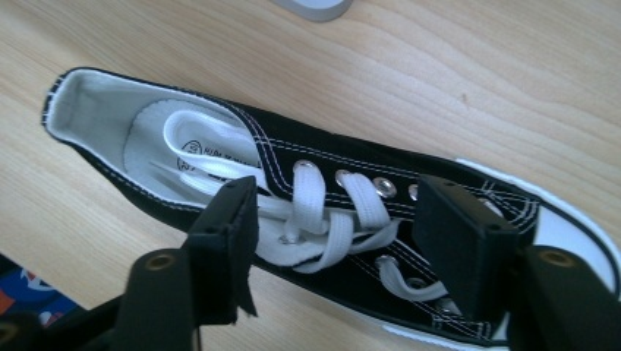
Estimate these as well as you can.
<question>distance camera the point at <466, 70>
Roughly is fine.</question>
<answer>around 19 centimetres</answer>
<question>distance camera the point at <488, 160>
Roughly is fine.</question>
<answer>around 18 centimetres</answer>
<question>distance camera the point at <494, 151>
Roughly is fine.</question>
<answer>around 18 centimetres</answer>
